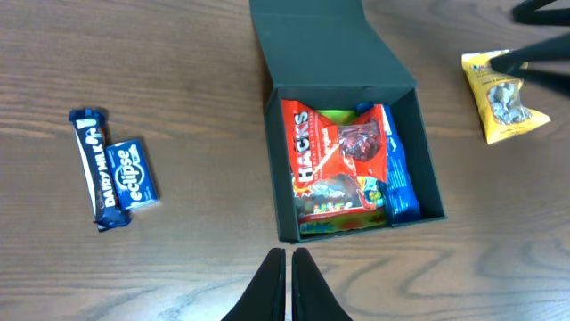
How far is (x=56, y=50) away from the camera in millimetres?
368

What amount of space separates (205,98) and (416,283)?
399 mm

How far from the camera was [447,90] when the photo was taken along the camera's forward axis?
1.674 ft

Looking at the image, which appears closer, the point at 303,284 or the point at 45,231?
the point at 303,284

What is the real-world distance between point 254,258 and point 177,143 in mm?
179

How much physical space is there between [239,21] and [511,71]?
36.0 centimetres

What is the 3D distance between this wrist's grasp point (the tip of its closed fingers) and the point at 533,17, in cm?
28.0

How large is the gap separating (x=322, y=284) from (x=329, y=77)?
13.09 inches

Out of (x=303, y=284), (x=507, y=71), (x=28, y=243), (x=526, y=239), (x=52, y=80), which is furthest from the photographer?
(x=526, y=239)

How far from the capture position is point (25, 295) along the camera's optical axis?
12.04 inches

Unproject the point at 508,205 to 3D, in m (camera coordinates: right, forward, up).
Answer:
(0.374, 0.484, -0.076)

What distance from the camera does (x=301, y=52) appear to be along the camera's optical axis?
395 mm

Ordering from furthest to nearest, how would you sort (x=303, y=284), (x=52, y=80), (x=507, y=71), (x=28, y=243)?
(x=52, y=80) → (x=28, y=243) → (x=507, y=71) → (x=303, y=284)

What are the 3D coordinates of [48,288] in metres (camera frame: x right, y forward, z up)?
(-0.260, 0.311, -0.139)

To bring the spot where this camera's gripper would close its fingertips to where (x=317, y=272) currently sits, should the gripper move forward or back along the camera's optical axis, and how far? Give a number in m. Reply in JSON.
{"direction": "back", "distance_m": 0.020}

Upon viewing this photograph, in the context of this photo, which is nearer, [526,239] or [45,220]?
[45,220]

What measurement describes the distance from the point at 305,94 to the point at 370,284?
0.273 metres

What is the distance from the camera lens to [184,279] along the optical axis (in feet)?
1.132

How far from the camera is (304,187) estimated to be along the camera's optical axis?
35.1 centimetres

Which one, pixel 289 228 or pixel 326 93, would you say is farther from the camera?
pixel 326 93

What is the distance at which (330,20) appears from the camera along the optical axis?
47.2 centimetres

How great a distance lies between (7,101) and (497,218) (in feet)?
2.339

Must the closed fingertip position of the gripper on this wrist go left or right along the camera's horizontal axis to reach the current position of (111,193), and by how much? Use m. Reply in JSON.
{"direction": "left", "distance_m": 0.195}

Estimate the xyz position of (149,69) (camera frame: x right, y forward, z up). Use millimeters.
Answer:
(-188, 392, 125)

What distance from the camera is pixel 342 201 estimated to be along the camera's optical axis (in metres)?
0.378

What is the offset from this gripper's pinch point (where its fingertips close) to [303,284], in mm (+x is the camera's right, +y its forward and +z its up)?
(5, -28, 5)

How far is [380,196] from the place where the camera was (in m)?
0.395
